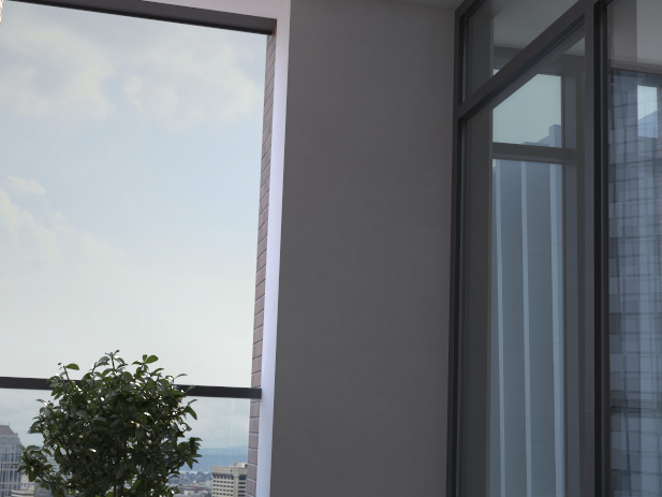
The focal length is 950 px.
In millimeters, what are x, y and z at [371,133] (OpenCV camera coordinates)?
(185, -518, 4352)

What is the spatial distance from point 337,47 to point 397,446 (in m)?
1.81

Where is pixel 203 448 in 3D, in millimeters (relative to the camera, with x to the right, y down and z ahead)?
(-577, 902, 4258)

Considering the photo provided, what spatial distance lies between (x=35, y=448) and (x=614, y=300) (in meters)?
2.18

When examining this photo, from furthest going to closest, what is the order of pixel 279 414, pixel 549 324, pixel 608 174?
pixel 279 414
pixel 549 324
pixel 608 174

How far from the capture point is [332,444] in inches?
159

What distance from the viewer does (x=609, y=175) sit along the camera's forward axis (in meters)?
3.05

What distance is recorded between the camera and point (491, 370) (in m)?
3.83

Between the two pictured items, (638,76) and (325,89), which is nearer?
(638,76)

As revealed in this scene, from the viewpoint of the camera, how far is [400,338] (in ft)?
13.8

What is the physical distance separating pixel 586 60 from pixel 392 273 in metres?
1.39

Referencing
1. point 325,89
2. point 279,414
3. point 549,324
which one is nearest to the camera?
point 549,324

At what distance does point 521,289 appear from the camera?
3621 mm

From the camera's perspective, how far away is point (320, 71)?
171 inches

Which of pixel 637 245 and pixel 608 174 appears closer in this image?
pixel 637 245

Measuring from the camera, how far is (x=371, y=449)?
13.4 ft

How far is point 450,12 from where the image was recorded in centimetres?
456

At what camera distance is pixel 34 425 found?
351 centimetres

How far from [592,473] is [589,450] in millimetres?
75

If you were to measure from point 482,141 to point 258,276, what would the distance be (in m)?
1.31

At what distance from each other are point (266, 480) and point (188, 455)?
0.55m

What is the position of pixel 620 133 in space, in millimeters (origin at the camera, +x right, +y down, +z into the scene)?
(910, -359, 3013)

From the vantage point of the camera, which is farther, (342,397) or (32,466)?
(342,397)
